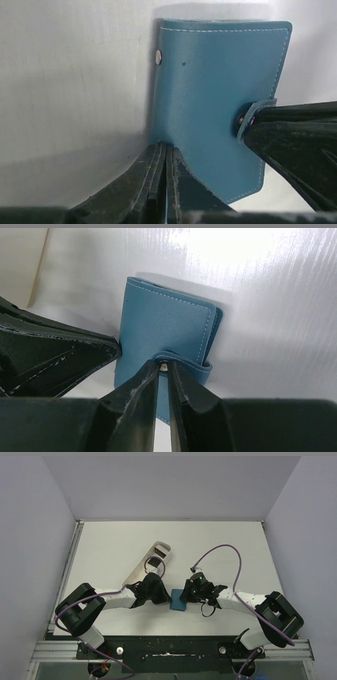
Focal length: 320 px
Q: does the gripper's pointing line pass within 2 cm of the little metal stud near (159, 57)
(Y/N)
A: N.
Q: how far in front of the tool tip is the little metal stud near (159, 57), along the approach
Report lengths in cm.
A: 2.6 cm.
